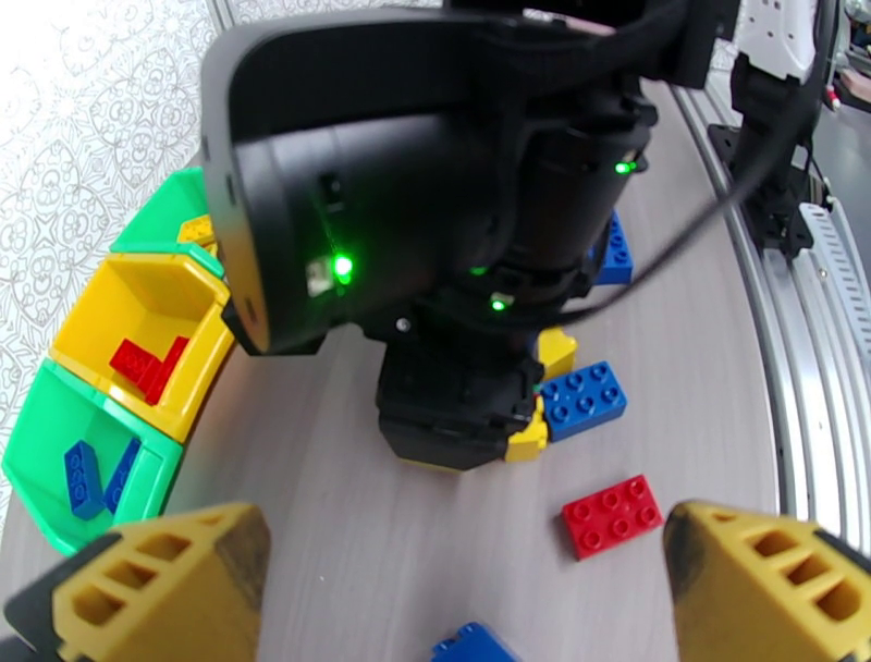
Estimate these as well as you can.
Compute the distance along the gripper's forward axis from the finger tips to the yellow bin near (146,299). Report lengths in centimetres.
27.5 cm

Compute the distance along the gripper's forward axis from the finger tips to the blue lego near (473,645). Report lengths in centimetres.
2.0 cm

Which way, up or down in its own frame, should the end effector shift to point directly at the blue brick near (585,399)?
down

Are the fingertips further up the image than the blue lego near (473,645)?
yes

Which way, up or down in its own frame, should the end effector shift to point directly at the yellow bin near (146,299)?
down

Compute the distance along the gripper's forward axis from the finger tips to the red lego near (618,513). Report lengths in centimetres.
7.9 cm

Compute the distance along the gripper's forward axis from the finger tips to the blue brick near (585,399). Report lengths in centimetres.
14.1 cm

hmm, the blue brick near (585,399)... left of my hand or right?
right

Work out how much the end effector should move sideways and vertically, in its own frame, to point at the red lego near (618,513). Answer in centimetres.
8.2 cm to the right, 10.2 cm down

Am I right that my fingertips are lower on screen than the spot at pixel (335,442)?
yes

